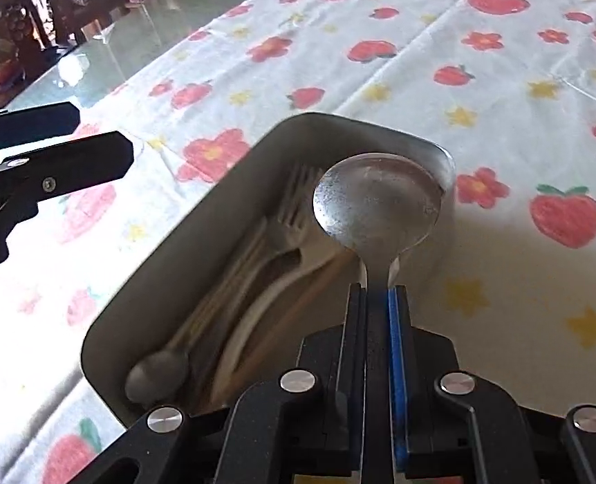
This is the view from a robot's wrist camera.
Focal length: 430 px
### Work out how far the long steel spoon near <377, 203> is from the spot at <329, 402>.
7.6 cm

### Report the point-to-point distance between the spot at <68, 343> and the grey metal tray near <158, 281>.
11.3 cm

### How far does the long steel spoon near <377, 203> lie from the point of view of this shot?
13.9 cm

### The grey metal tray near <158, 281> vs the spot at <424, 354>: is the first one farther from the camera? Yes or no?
Yes

